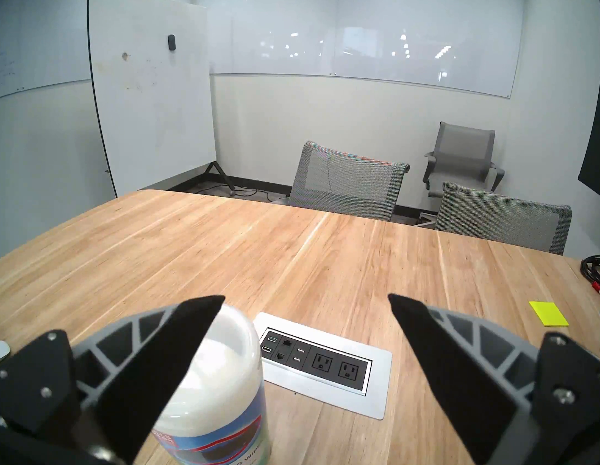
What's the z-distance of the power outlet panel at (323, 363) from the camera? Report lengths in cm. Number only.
41.3

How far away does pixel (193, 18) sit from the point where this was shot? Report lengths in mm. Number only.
2027

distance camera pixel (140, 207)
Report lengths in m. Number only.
0.890

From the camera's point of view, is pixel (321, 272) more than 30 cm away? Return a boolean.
True

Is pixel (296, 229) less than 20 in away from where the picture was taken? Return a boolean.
False

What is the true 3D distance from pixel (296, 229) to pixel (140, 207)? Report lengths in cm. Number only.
55.4

